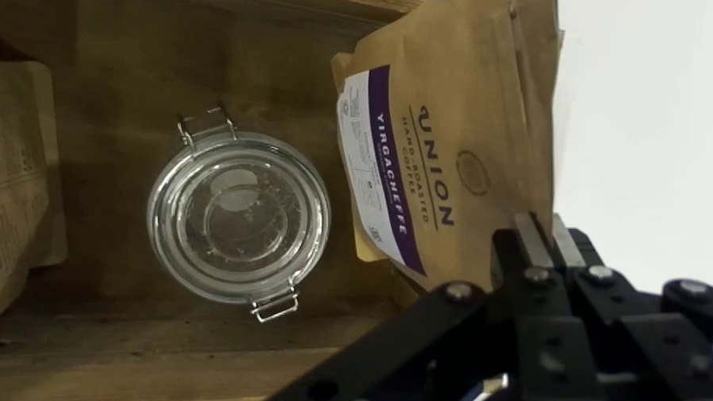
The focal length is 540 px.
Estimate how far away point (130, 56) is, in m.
0.348
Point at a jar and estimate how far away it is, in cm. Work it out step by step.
Pixel: (238, 200)
Edges: (158, 177), (323, 249)
Span in the image = sqrt((323 - 158)**2 + (249 - 177)**2) = 180 px
True span ~ 9.3 cm
Depth = focal length * true span / span in the image = 540 * 9.3 / 180 = 27.9 cm
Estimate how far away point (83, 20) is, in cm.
33.5
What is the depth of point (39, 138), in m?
0.322
